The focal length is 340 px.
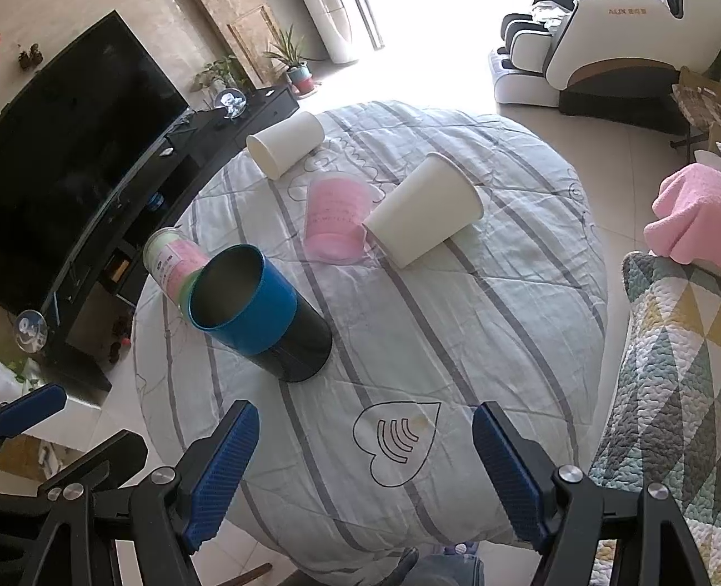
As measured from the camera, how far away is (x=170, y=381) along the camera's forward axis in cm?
32.2

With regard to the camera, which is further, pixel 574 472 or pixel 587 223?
pixel 587 223

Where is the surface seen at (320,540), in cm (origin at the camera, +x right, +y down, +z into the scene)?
(-3.1, 18.5, 20.8)

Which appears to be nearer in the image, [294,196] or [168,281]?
[168,281]

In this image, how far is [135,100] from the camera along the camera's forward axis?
126.2 cm

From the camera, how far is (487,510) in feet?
0.62

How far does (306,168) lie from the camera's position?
420 mm

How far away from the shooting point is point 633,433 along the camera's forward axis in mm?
432

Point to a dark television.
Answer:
[54, 171]

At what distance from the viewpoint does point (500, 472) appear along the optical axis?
0.08 metres

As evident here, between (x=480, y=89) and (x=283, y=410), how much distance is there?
1952 millimetres

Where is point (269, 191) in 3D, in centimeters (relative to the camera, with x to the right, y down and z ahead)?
(-11.8, -13.3, 42.4)

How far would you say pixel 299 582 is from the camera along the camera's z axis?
332 millimetres

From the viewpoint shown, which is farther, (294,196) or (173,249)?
(294,196)

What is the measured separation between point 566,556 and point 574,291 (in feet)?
0.80

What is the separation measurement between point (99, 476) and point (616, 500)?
0.16 metres

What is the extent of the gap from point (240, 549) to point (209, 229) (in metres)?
1.00

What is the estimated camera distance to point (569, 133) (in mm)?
1246
